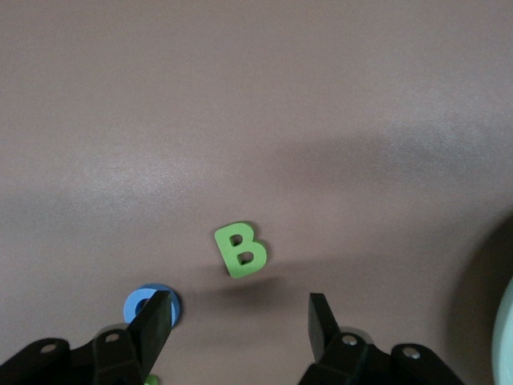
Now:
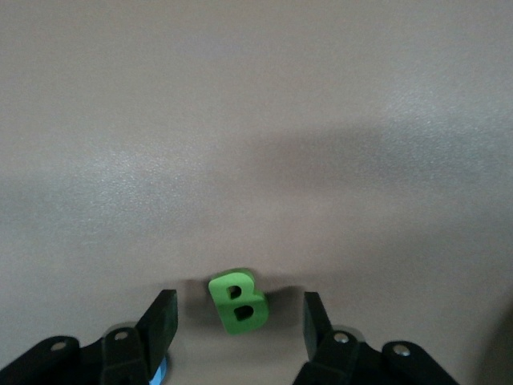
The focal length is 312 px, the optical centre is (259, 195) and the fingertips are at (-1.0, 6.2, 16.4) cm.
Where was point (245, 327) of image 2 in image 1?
[247, 270]
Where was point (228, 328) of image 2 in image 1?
[232, 271]
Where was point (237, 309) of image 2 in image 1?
[239, 255]
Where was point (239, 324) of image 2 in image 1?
[241, 267]
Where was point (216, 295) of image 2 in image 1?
[220, 243]
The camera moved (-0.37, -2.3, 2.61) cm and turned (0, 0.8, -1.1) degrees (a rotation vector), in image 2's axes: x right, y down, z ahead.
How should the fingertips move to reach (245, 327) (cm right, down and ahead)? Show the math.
In image 1: (247, 270)
Lens distortion: small
With the camera's turn undone = (247, 270) rotated by (0, -0.8, 1.1) degrees = (241, 270)
Disparity in y = 270 - 327 = -57 px
Pixels from centre = 270 - 195 = 75 px
Depth = (focal length · move down - pixels from centre · move ahead) / disparity = (312 · (-2.3) - 75 · 2.61) / (-57) = (-717.6 - 195.75) / (-57) = -913.35 / (-57) = 16.0 cm
Right of the camera = (x - centre x) · depth / focal length = (245 - 259) · 16.0 / 312 = -0.7 cm
Down from the camera = (y - centre y) · depth / focal length = (327 - 195) · 16.0 / 312 = 6.8 cm
Offset = (right, down, depth) - fingertips = (-0.7, 6.8, 16.0) - (-1.0, 6.2, 16.4) = (0.3, 0.6, -0.4) cm
Between the fingers? yes
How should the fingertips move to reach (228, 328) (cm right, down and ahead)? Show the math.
In image 1: (232, 271)
Lens distortion: small
With the camera's turn undone = (232, 271) rotated by (0, -0.8, 1.1) degrees = (226, 271)
Disparity in y = 271 - 328 = -57 px
Pixels from centre = 271 - 195 = 76 px
Depth = (focal length · move down - pixels from centre · move ahead) / disparity = (312 · (-2.3) - 76 · 2.61) / (-57) = (-717.6 - 198.36) / (-57) = -915.96 / (-57) = 16.1 cm
Right of the camera = (x - centre x) · depth / focal length = (228 - 259) · 16.1 / 312 = -1.6 cm
Down from the camera = (y - centre y) · depth / focal length = (328 - 195) · 16.1 / 312 = 6.9 cm
Offset = (right, down, depth) - fingertips = (-1.6, 6.9, 16.1) - (-1.0, 6.2, 16.4) = (-0.6, 0.7, -0.3) cm
Between the fingers? yes
